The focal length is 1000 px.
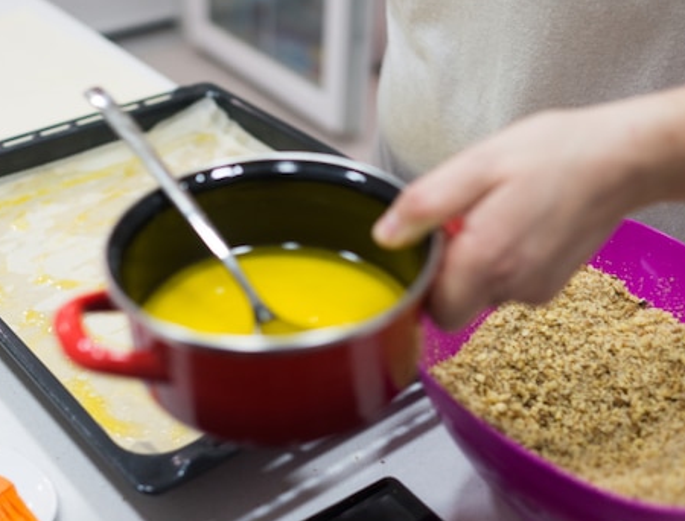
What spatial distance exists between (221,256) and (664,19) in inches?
20.3

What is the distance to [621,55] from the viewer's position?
34.8 inches

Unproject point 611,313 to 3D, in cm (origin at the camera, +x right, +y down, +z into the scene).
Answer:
(21, 4, 77)

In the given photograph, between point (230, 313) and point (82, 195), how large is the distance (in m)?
0.63

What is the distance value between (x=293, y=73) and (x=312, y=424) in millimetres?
2529

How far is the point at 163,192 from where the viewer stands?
0.55m

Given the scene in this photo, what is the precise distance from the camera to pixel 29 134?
3.72 feet

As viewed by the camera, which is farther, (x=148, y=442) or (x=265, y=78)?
(x=265, y=78)

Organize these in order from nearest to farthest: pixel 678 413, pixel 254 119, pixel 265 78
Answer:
pixel 678 413
pixel 254 119
pixel 265 78

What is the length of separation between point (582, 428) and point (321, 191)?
0.80 feet

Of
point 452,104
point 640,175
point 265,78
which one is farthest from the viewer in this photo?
point 265,78

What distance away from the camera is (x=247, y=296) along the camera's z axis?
0.52m

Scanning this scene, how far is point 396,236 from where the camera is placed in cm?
50

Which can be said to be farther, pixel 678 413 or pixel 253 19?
pixel 253 19

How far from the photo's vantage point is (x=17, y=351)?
2.63 feet

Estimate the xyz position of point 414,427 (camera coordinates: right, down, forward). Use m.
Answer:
(0.06, 0.13, 0.79)

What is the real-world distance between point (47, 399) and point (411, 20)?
0.51 m

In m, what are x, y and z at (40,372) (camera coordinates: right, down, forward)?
(-0.23, 0.09, 0.78)

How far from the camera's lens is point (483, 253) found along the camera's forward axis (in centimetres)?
50

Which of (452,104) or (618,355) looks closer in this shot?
(618,355)

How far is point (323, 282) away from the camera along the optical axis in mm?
568

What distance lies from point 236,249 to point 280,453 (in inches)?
9.4

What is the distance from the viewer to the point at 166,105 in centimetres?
122
